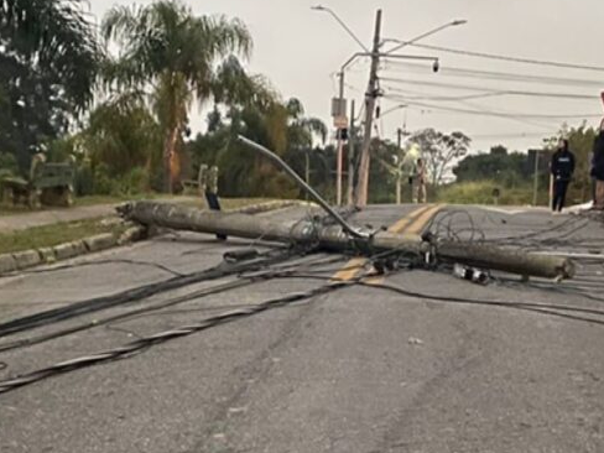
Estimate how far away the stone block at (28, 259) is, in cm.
1130.5
